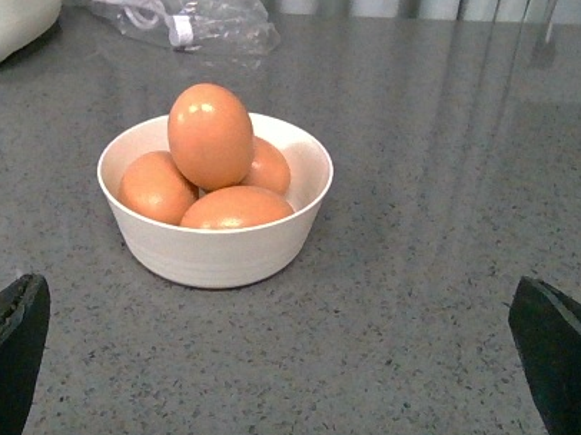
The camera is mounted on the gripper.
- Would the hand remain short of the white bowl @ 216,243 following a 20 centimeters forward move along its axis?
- nope
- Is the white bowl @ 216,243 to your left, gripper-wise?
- yep
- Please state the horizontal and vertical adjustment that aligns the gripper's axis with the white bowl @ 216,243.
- left 1.2 centimeters and down 8.5 centimeters
